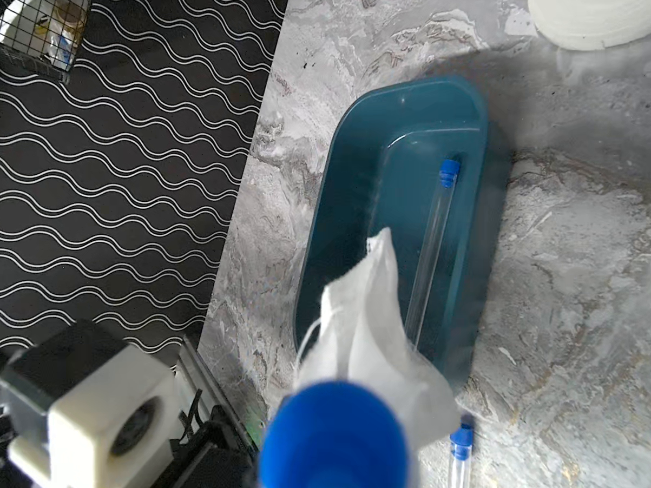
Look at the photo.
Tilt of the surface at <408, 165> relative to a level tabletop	1°
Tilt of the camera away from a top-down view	52°
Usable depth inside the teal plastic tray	2.4 inches
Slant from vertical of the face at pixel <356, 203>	10°
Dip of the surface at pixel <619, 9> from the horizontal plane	5°
